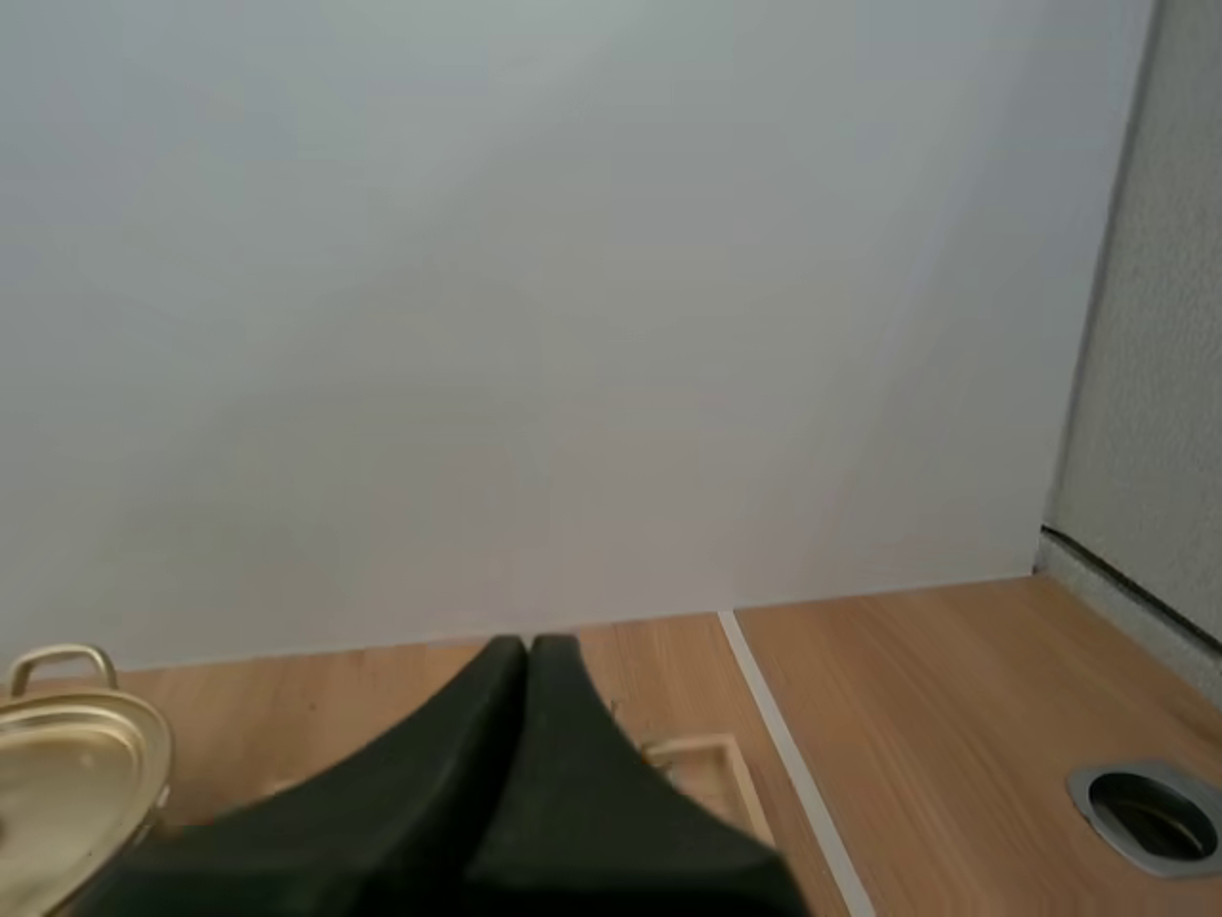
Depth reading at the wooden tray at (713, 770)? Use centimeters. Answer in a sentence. It's 41.5 cm away.
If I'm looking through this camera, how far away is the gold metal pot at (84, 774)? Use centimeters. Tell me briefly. Depth: 34.9 cm.
